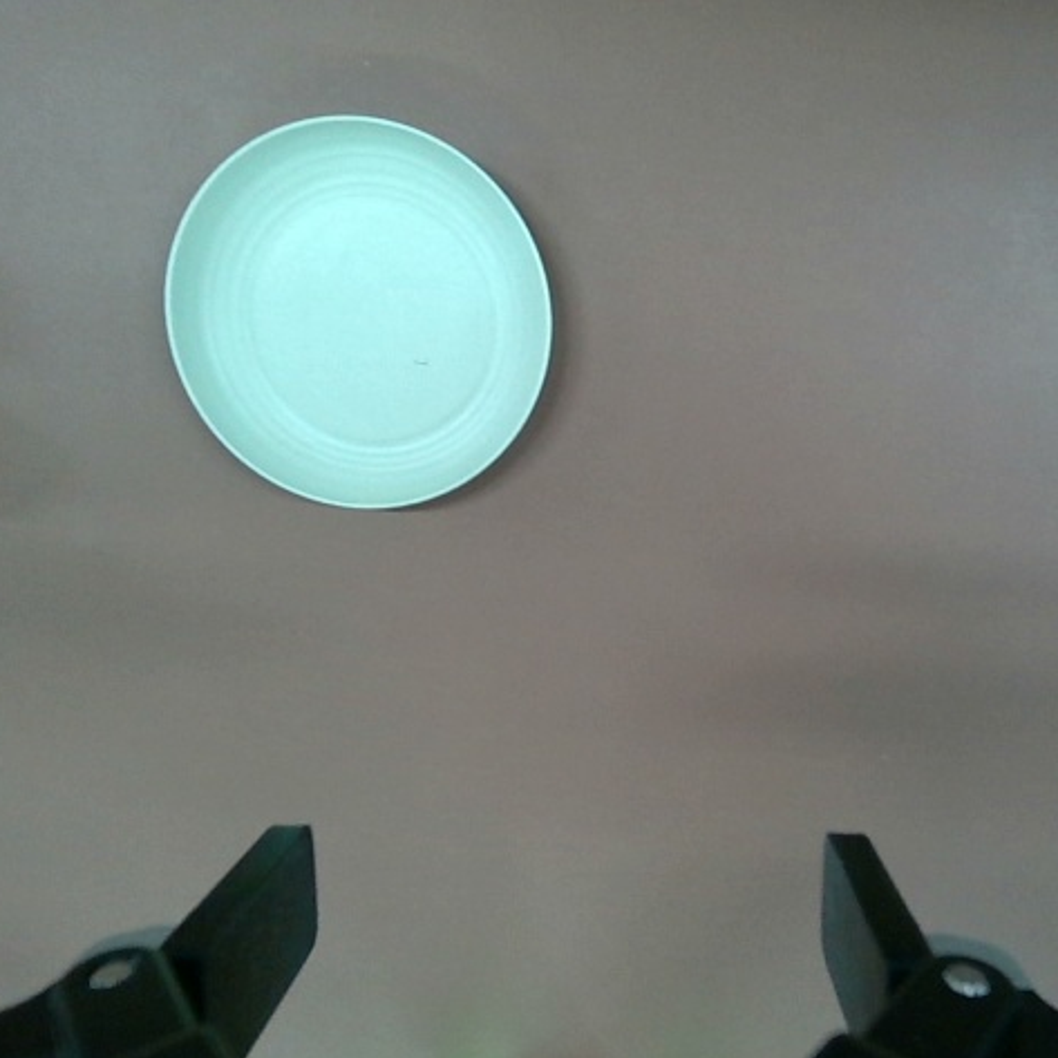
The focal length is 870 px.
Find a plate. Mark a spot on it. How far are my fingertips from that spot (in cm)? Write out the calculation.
Where the fingertips would meet: at (577, 848), depth ≈ 16.4 cm
Plate: at (363, 323), depth ≈ 53.1 cm
Ahead = object depth − fingertip depth = 53.1 − 16.4 = 36.7 cm
Right of the fingertips ≈ -15.6 cm
Down from the fingertips ≈ -18.9 cm
Distance = √(ahead² + right² + down²) = √(36.7² + (-15.6)² + (-18.9)²) = 44.1 cm
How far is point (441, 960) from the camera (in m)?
0.628
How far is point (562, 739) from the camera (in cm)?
59.3
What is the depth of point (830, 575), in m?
0.572
